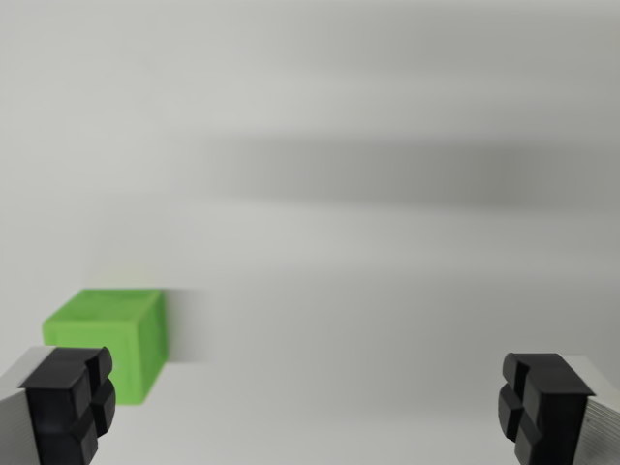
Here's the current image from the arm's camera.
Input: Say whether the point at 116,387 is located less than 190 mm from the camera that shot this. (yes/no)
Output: no
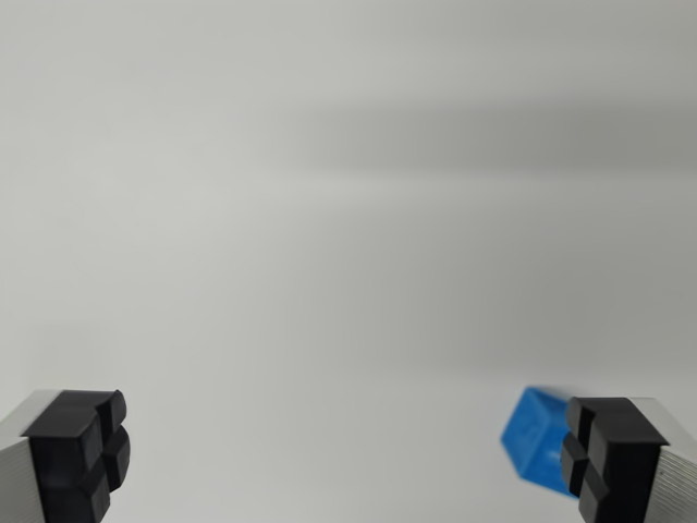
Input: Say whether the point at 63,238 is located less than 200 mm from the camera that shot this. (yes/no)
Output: no
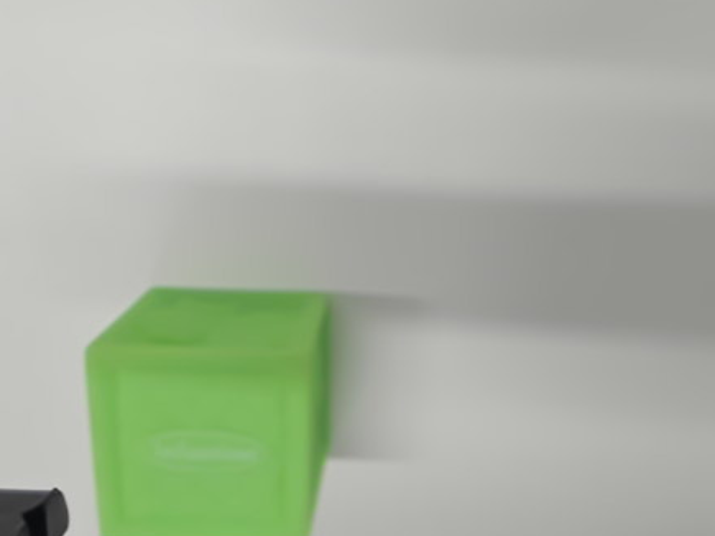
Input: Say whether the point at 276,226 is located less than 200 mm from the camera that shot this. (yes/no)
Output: no
